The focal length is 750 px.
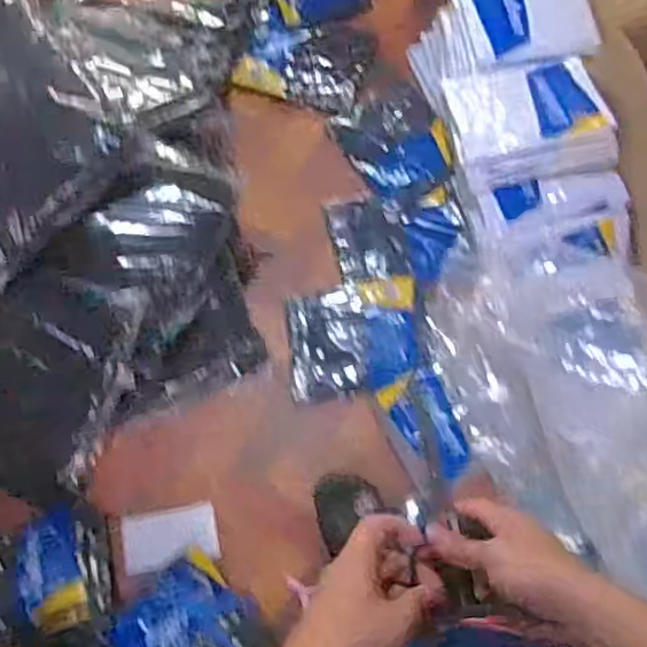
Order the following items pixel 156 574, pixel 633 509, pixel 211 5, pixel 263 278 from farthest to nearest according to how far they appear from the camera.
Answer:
pixel 211 5, pixel 263 278, pixel 156 574, pixel 633 509

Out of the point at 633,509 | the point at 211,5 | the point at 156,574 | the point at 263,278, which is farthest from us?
the point at 211,5

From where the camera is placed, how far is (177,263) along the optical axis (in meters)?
1.461

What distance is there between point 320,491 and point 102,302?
1.786 feet

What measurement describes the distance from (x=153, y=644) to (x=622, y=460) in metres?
0.856

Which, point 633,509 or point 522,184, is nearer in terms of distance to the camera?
point 633,509

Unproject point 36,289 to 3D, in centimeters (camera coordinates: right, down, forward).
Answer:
(-52.7, -6.1, 141.1)

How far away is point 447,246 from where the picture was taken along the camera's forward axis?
1.568 m

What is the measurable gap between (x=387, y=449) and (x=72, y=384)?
0.623 m

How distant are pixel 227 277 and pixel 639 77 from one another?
2.932 ft

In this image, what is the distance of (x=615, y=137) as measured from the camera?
56.08 inches

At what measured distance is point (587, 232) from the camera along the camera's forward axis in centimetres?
144.9

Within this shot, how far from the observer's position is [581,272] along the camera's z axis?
143.9 centimetres

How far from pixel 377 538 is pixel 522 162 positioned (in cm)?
105.6

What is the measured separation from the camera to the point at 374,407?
60.09 inches

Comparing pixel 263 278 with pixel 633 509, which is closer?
pixel 633 509

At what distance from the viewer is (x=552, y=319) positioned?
134.6cm

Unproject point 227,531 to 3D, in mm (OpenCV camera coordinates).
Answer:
(-192, 420, 1517)

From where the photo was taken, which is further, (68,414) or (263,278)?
(263,278)

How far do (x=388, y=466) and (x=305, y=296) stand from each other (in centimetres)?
39.7

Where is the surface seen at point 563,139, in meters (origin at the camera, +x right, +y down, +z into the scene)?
(0.459, -0.350, 1.426)

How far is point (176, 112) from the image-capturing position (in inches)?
58.87

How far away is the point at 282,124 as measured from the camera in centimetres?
173.3
